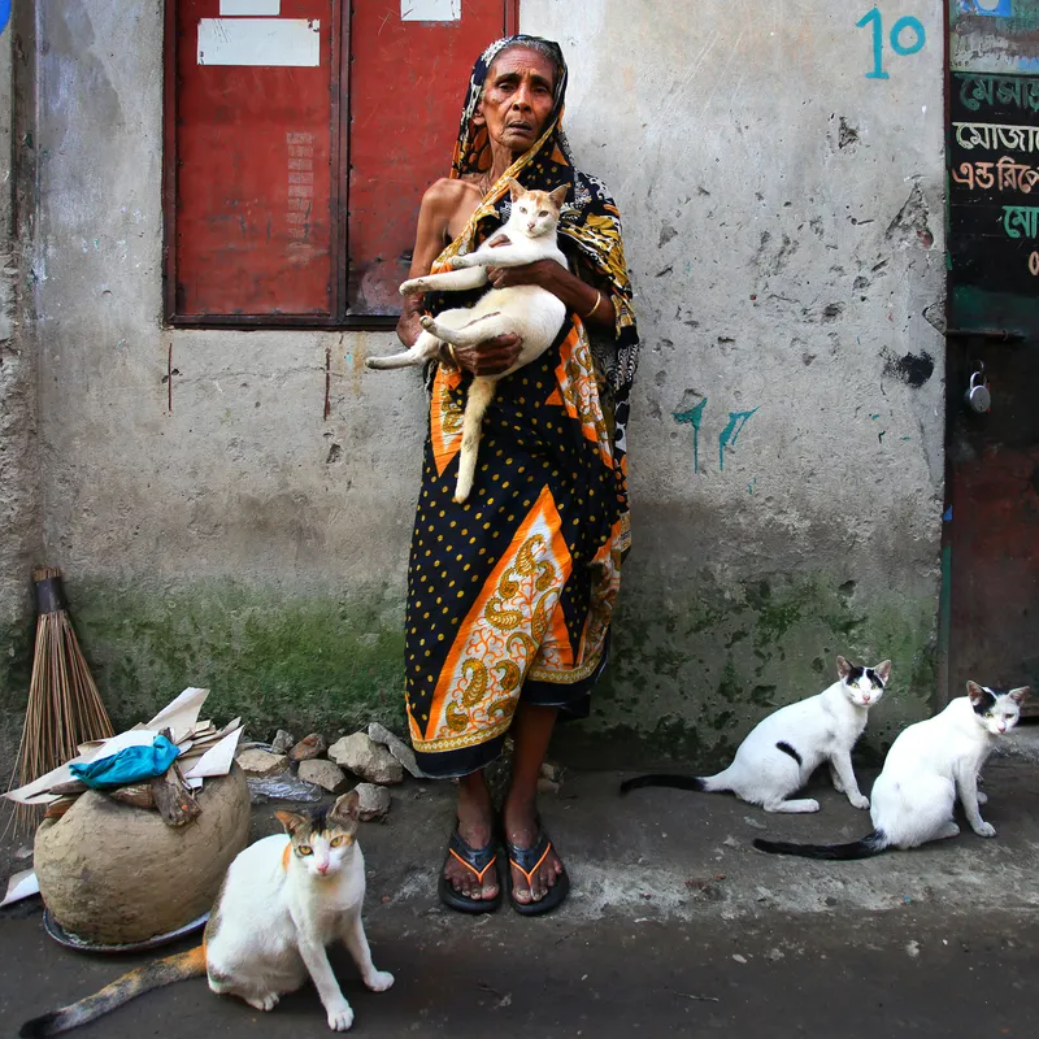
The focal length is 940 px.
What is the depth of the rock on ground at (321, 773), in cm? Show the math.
Edges: (298, 763), (345, 782)
True span ~ 15.2 cm
Span in pixels = sqrt((345 - 298)**2 + (782 - 763)**2) = 51 px
Depth = focal length * true span / span in pixels = 940 * 15.2 / 51 = 280.2 cm
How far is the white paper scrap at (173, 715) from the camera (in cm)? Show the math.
Edges: (157, 731), (206, 688)
True span ~ 16.3 cm
Span in pixels = sqrt((206 - 157)**2 + (731 - 688)**2) = 65 px
Depth = focal length * true span / span in pixels = 940 * 16.3 / 65 = 235.7 cm
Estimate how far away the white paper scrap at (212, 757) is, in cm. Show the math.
Edges: (184, 776), (243, 728)
True span ~ 17.6 cm
Span in pixels = sqrt((243 - 184)**2 + (776 - 728)**2) = 76 px
Depth = focal length * true span / span in pixels = 940 * 17.6 / 76 = 217.7 cm
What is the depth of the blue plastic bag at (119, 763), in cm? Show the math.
Edges: (78, 780), (179, 747)
True span ~ 23.3 cm
Span in pixels = sqrt((179 - 78)**2 + (780 - 747)**2) = 106 px
Depth = focal length * true span / span in pixels = 940 * 23.3 / 106 = 206.6 cm
